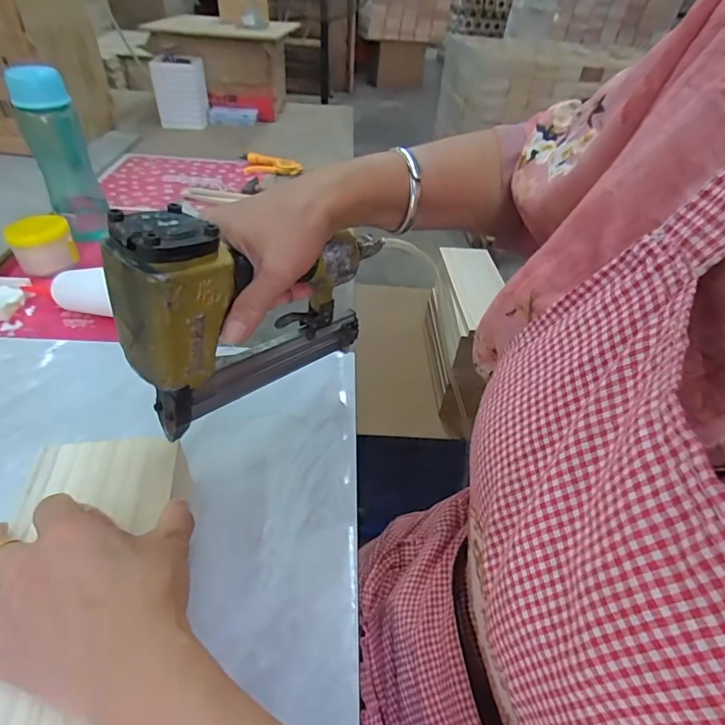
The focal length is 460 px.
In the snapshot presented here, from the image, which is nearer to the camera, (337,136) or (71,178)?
(71,178)

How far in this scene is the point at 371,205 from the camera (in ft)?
1.072

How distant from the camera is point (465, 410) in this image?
2.673ft

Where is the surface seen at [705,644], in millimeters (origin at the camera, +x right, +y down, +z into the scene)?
(80, 65, 106)

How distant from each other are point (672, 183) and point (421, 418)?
3.178 feet

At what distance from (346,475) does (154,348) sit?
219 millimetres

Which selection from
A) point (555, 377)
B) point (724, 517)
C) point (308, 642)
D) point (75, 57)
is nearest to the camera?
point (724, 517)

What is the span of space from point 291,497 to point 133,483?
12.9cm

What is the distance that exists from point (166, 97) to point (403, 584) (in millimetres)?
1284

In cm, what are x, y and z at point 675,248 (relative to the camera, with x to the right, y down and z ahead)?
(11.7, -4.3, 17.0)

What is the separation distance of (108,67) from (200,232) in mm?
2104

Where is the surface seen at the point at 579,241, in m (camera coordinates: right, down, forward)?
(0.104, -0.058, 0.217)

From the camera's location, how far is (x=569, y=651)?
5.46 inches

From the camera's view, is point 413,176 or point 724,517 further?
point 413,176

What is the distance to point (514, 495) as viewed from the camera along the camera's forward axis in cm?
19.4

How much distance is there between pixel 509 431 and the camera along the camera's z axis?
0.208 meters

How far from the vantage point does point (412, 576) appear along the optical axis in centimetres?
36.4

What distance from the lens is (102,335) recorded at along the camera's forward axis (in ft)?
1.874

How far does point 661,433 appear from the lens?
13.0 centimetres

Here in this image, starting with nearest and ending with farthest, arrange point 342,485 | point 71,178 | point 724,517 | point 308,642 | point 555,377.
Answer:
point 724,517 < point 555,377 < point 308,642 < point 342,485 < point 71,178

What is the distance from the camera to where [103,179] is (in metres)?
0.919

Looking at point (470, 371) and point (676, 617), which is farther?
point (470, 371)

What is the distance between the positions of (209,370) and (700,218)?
274 mm
